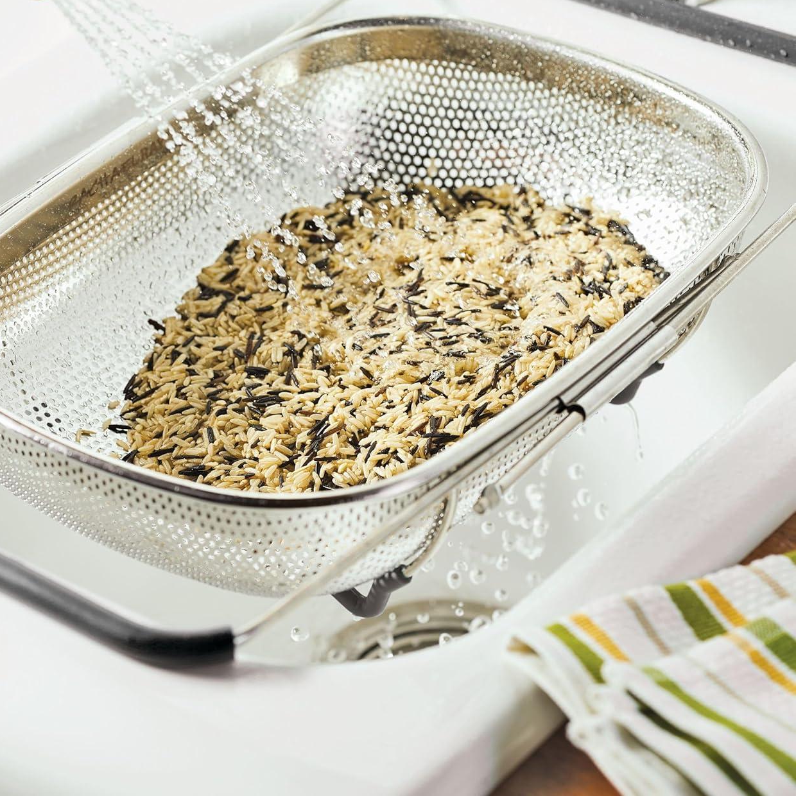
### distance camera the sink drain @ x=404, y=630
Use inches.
38.8

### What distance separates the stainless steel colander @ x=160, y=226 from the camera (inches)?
38.8

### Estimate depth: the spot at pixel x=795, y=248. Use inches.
38.1

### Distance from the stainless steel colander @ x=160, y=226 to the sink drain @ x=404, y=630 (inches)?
8.6

